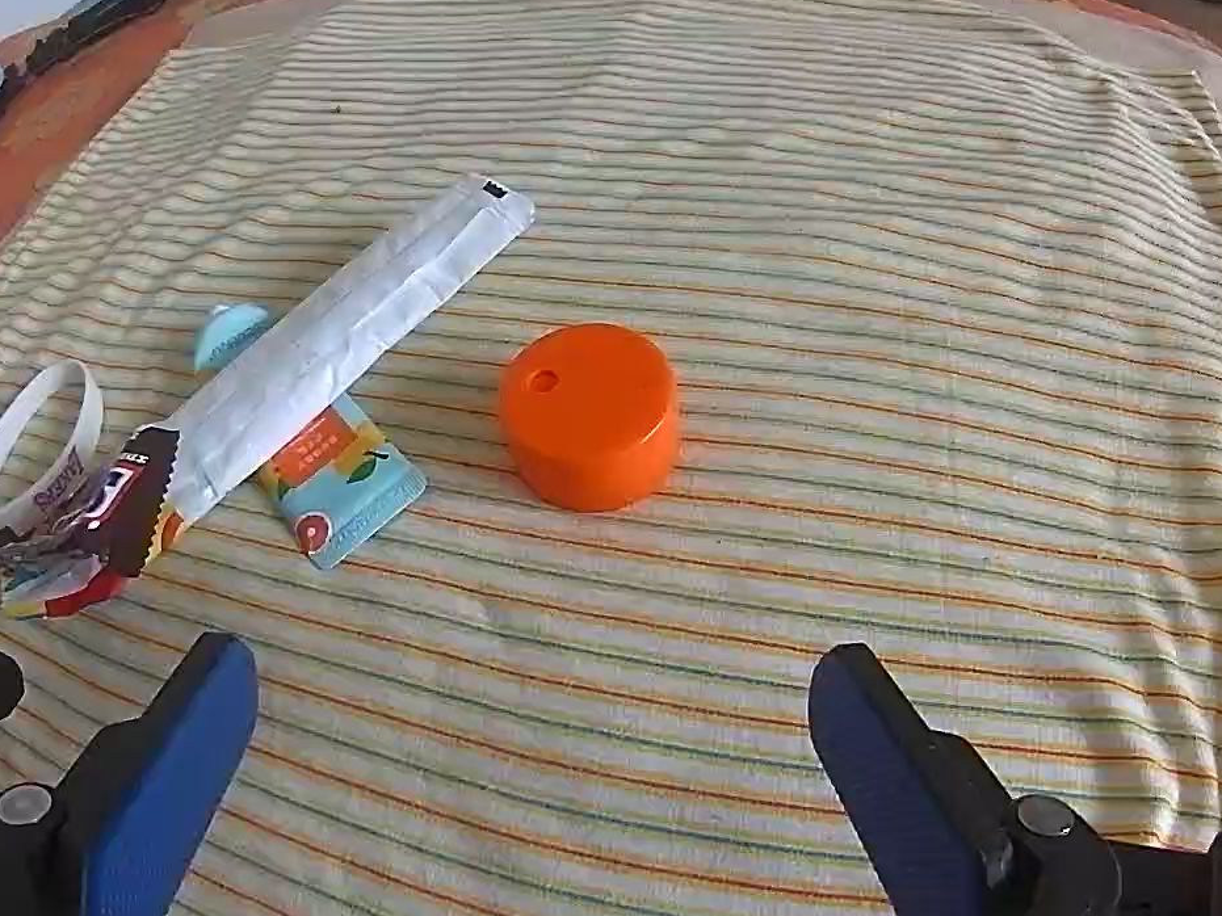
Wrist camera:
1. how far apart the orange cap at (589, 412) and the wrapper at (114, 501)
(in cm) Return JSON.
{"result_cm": 12.2}
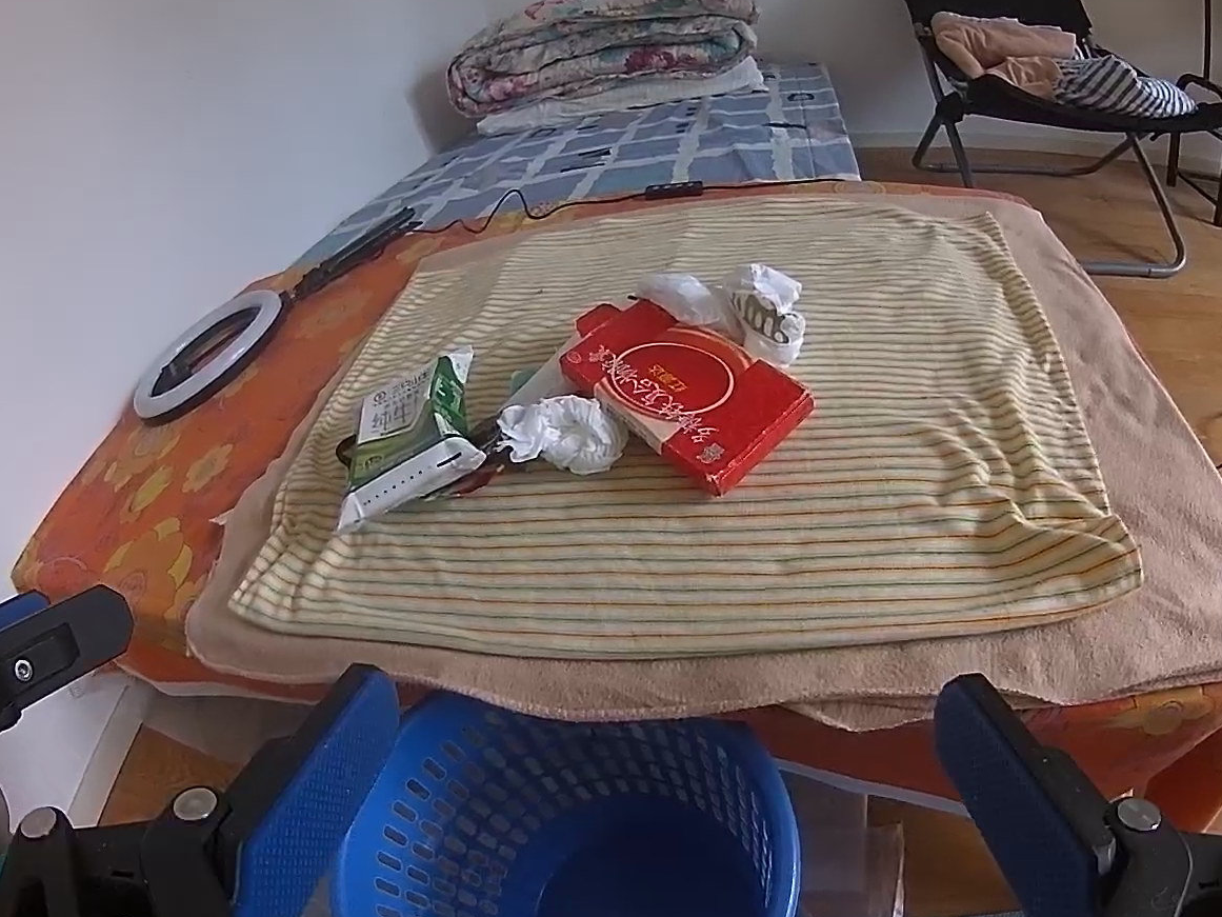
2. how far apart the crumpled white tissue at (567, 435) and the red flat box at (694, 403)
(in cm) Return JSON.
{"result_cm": 7.3}
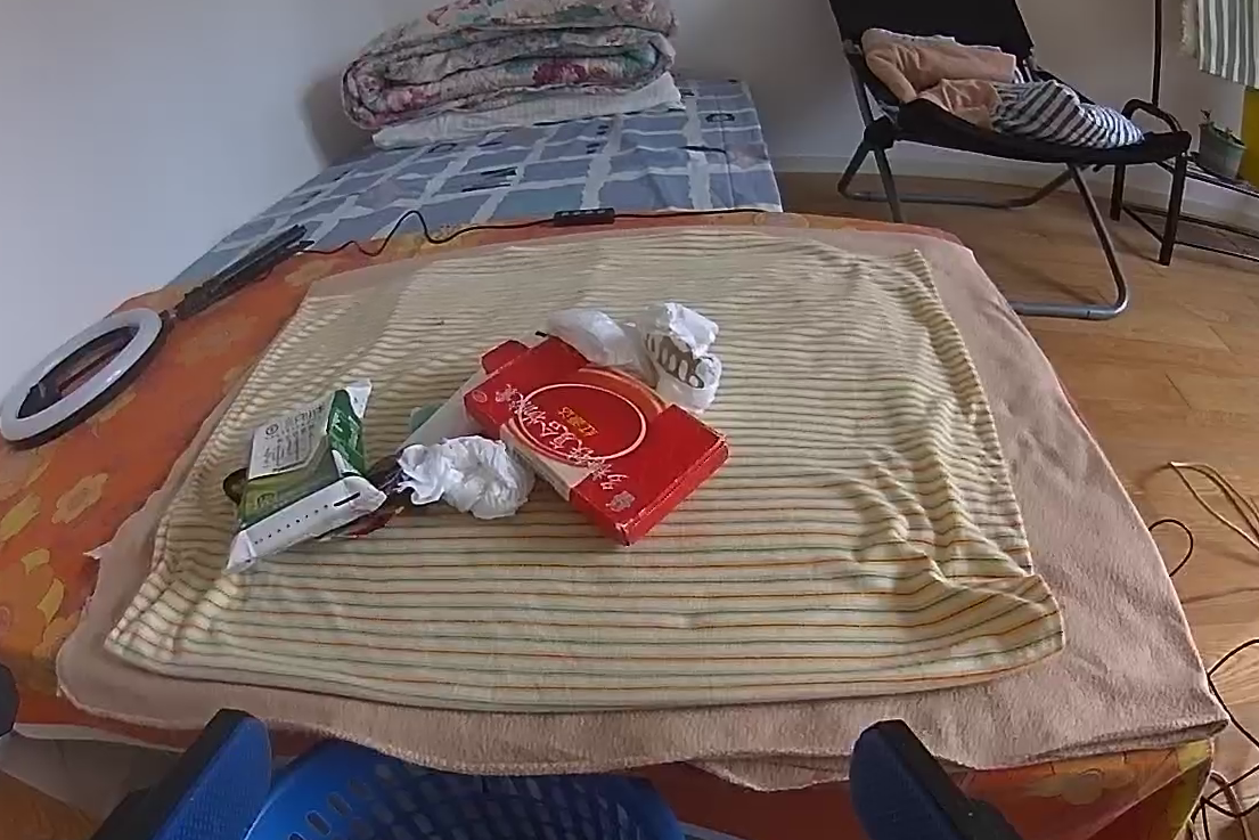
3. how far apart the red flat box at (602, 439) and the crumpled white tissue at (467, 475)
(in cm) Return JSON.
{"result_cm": 7.5}
